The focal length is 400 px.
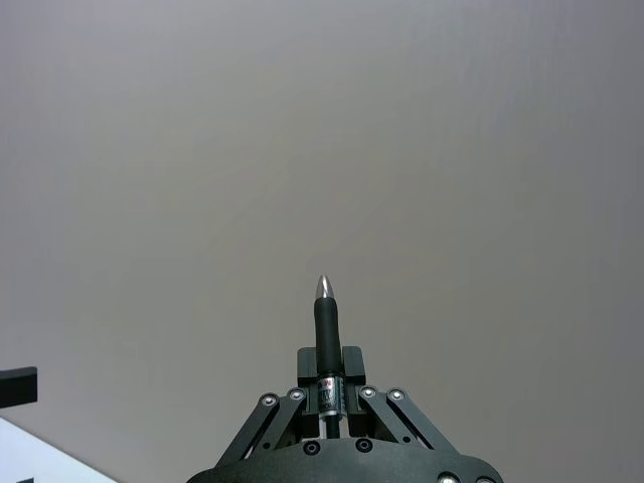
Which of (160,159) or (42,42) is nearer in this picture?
(160,159)

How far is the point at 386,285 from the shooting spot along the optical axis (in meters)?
0.286

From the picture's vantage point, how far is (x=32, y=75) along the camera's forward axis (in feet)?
1.511

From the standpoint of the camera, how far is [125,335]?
398mm

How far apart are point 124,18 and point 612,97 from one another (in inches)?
16.97

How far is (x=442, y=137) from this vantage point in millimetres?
270

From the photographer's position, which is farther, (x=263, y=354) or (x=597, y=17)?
(x=263, y=354)

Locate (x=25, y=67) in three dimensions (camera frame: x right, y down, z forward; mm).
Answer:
(-349, -207, 467)

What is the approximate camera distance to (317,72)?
310mm

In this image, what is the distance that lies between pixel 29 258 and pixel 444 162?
47.2 cm

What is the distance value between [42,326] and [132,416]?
16.2cm

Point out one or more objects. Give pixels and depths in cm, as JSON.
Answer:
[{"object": "pen", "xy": [324, 333], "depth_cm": 15.1}]

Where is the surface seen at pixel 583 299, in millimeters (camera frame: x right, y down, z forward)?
(158, 34, 235)

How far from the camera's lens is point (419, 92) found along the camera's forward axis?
276 mm

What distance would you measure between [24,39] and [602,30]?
0.580 meters

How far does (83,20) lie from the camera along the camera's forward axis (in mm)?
425

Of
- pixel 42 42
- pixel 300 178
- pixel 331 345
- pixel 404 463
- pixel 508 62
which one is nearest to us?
pixel 404 463

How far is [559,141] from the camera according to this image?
240 millimetres
